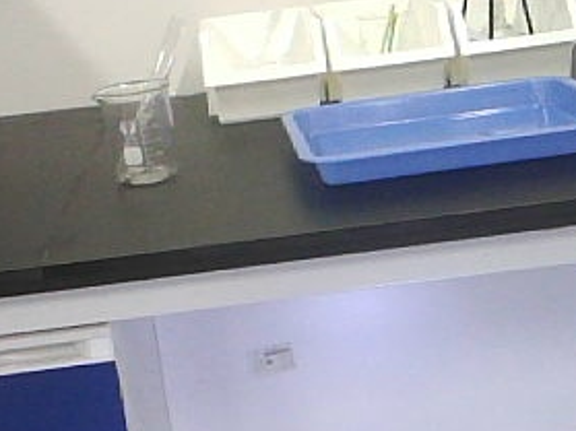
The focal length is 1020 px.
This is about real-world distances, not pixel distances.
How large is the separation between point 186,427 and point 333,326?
0.770ft

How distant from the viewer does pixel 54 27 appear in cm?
151.0

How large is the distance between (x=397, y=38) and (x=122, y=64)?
1.414 ft

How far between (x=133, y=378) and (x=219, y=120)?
0.434 meters

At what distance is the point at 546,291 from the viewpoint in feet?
4.191

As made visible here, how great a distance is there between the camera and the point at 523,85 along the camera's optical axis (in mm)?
1178

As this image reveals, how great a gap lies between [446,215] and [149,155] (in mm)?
337

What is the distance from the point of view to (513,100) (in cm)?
117.5

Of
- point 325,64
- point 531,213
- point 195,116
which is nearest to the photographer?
point 531,213

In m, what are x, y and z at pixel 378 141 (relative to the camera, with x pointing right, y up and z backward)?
(0.097, 0.080, -1.113)

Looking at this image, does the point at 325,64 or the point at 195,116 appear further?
the point at 195,116

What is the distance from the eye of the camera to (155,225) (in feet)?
2.979

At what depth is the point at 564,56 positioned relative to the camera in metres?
1.287

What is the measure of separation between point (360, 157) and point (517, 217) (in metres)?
0.161

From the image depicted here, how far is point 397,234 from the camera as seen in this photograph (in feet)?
2.786

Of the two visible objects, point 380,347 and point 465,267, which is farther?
point 380,347

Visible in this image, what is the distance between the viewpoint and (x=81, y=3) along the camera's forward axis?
150.1 centimetres

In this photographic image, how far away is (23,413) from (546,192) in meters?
0.497

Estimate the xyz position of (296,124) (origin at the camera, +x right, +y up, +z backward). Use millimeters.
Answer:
(7, 96, -1094)

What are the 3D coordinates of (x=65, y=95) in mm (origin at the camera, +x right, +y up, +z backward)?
(-339, 180, -1539)

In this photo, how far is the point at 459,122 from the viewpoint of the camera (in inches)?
45.31

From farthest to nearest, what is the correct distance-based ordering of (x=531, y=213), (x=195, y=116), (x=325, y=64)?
(x=195, y=116) → (x=325, y=64) → (x=531, y=213)
